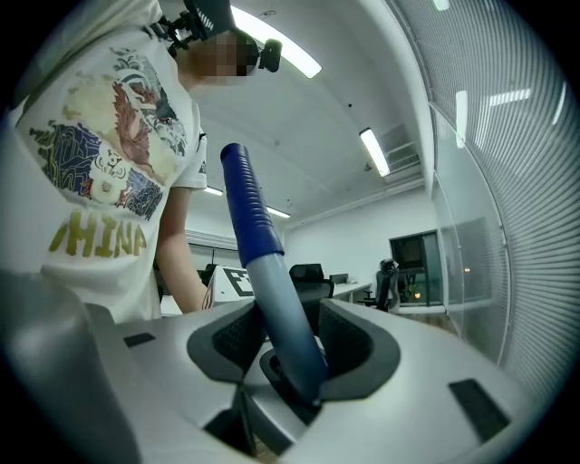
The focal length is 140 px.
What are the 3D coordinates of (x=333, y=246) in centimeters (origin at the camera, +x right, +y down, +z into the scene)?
(129.4, 49.0, 422.9)

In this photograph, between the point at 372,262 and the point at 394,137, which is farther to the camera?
the point at 372,262

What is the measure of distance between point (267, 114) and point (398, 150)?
282.3 centimetres

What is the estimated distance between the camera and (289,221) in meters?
5.703

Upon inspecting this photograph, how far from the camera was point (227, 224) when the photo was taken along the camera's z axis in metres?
4.478

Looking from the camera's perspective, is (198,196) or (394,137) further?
(198,196)

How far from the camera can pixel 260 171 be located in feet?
10.735

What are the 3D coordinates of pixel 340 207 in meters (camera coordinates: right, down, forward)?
(1.537, -0.758, 4.212)

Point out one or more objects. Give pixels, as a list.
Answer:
- handle (267, 281)

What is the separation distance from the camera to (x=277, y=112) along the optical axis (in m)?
1.957

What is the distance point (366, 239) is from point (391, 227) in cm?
75.1

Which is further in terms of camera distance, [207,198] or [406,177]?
[207,198]

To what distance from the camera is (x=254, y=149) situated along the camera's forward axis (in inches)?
105.55

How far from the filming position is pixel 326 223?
180.92 inches

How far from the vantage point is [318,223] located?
485.3 centimetres

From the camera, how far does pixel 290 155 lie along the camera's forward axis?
111.04 inches

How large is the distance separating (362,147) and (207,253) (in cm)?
525.4

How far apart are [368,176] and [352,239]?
1.827 m
